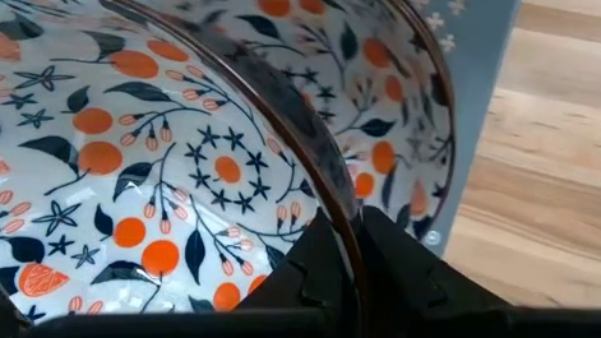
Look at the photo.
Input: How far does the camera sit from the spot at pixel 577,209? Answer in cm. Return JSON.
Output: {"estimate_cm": 32.3}
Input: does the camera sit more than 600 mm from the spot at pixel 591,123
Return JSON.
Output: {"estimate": false}
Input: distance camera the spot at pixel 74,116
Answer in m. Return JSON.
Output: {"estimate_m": 0.148}
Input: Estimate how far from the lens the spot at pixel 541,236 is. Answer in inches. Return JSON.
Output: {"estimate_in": 13.5}
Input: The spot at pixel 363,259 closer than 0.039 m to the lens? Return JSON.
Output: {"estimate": false}
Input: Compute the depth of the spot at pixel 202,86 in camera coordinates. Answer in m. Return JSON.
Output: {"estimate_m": 0.132}
